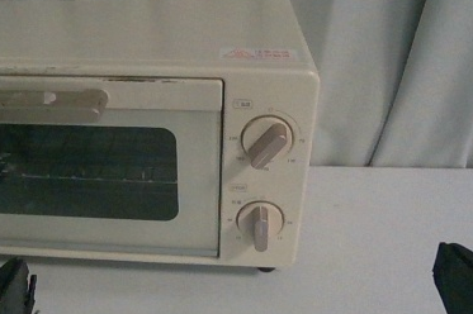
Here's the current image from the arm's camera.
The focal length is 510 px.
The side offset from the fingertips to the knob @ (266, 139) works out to 5.7 centimetres to the right.
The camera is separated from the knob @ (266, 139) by 34.8 centimetres.
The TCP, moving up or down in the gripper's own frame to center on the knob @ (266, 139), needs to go 9.9 centimetres down.
